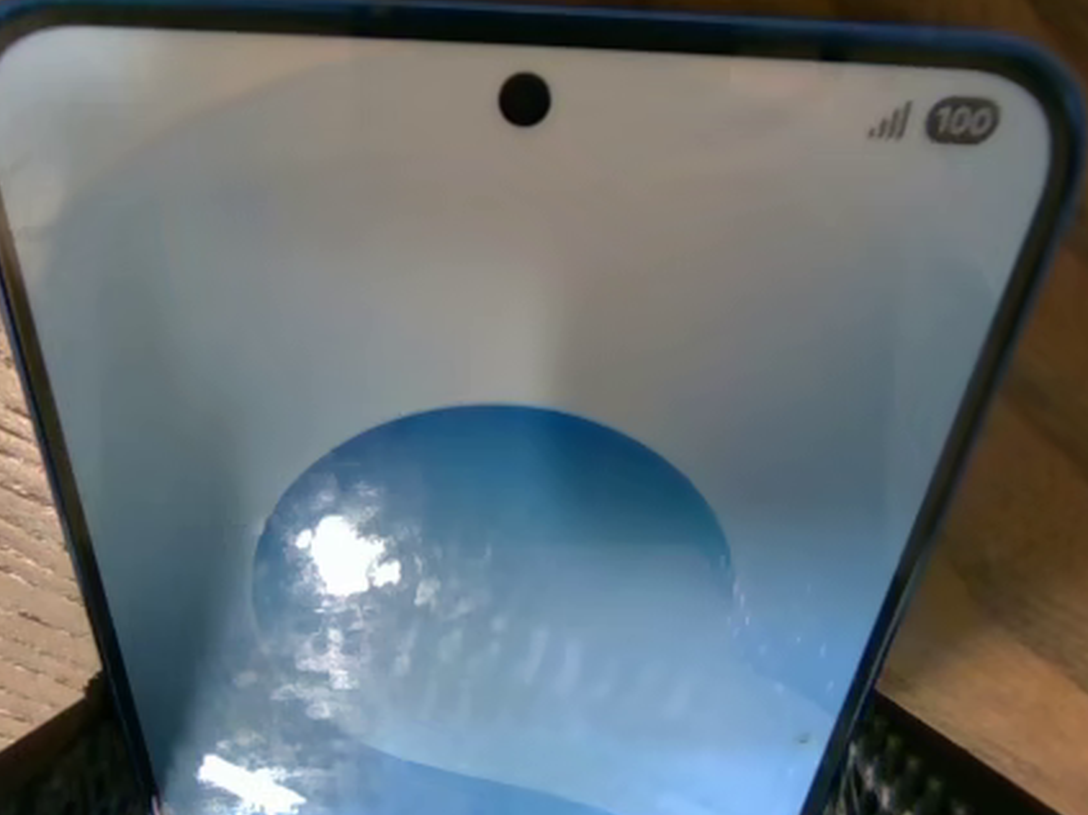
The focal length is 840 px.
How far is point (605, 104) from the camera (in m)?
0.059
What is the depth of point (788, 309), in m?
0.067
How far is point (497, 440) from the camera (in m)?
0.072
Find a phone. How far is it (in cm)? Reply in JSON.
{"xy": [515, 296], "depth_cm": 6.6}
